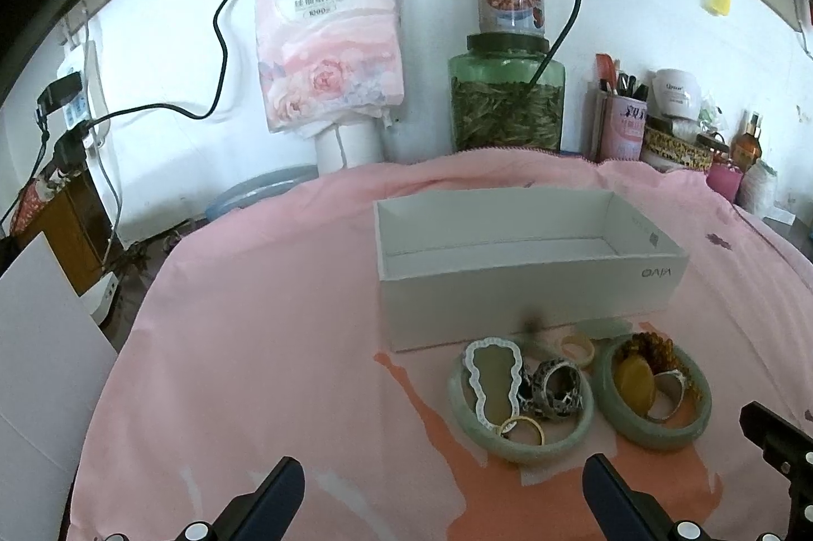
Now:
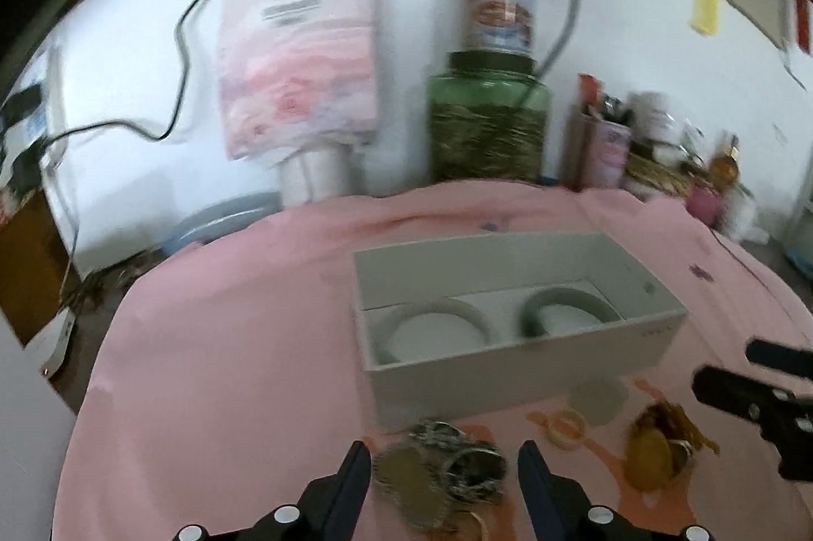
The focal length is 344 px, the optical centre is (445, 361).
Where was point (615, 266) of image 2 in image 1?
[623, 221]
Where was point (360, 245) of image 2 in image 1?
[389, 205]
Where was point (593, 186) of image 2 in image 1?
[612, 157]
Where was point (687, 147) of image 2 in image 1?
[707, 124]
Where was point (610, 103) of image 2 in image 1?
[626, 79]
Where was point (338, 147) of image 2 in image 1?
[368, 120]
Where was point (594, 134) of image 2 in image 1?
[612, 109]
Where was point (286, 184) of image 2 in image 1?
[321, 155]
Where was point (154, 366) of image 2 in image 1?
[196, 307]
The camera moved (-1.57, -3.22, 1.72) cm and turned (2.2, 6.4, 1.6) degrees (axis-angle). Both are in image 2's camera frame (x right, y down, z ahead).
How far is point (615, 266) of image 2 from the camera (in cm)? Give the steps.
In image 1: (623, 221)
Lens distortion: too large to triangulate
Depth by eye ≈ 22.0 cm
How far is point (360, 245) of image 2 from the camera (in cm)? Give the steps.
In image 1: (389, 205)
Lens distortion: too large to triangulate
Depth by eye ≈ 25.5 cm
